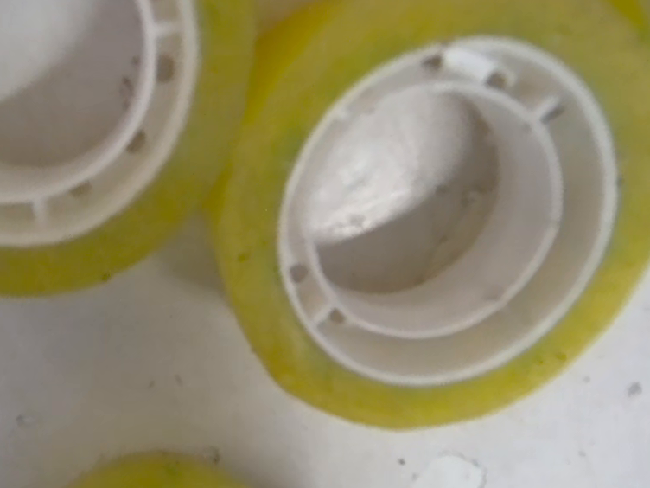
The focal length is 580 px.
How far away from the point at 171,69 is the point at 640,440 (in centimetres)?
9.7

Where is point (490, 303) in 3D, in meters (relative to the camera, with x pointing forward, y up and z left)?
(0.079, -0.007, -0.019)

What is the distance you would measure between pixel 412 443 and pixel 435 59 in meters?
0.059

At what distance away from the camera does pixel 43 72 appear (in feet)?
0.207

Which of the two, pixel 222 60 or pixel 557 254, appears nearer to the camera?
pixel 222 60

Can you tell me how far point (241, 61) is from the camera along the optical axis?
5.7cm

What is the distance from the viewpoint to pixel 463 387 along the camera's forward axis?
0.252ft

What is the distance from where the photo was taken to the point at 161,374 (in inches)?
3.27

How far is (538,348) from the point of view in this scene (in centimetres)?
7.7

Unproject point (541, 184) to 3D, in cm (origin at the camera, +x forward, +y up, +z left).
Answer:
(7.6, 0.6, -2.3)

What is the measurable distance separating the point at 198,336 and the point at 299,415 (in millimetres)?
21

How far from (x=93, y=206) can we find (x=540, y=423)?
0.081 meters

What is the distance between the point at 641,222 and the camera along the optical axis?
76 mm

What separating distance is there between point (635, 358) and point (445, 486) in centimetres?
3.4

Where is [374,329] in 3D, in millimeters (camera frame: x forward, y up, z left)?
(75, -10, -5)

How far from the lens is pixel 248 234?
6.2 cm

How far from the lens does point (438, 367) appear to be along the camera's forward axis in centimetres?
7.6

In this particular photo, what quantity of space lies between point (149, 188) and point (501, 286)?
4.5cm

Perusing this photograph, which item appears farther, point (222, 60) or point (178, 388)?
point (178, 388)

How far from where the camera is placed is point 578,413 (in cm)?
10.8
